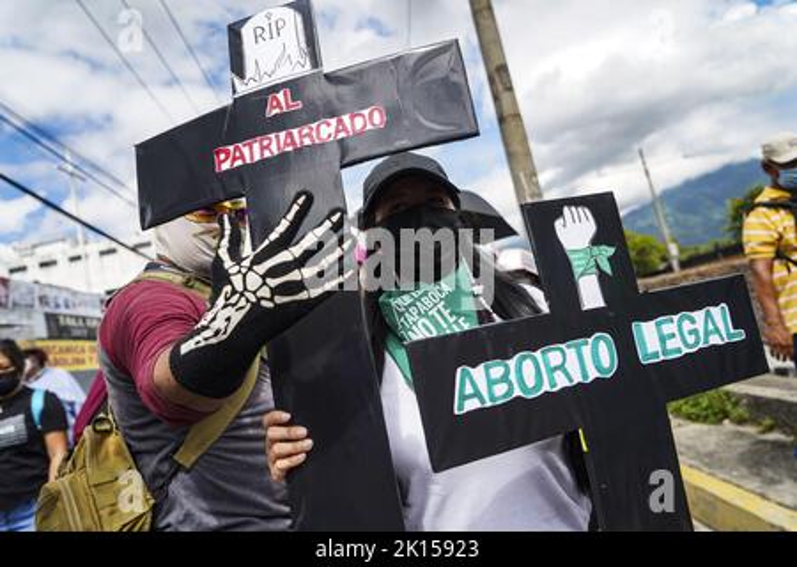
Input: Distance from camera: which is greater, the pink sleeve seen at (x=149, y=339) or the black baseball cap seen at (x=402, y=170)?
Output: black baseball cap
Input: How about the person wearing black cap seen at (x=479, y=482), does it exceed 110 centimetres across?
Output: No
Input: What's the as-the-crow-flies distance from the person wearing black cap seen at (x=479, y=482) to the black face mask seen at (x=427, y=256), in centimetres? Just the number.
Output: 39.3
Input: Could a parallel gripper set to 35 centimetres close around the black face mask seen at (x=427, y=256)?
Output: Yes
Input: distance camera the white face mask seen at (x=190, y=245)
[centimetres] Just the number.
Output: 125.5
